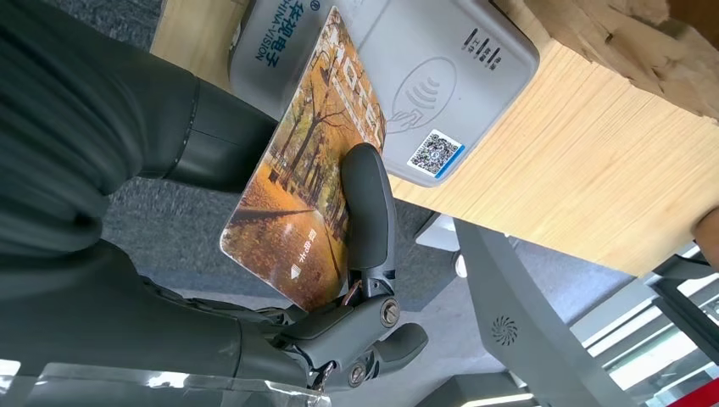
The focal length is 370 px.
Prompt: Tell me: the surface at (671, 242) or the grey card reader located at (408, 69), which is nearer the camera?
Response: Should be the grey card reader located at (408, 69).

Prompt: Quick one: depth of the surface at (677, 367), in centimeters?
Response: 274.2 cm from the camera.

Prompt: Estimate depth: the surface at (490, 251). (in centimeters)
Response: Around 125.1 cm.

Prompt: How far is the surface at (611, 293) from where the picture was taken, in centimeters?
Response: That's 273.4 cm.

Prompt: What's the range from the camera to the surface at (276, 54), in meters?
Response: About 0.132 m from the camera.

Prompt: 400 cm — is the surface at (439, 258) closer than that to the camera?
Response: Yes.

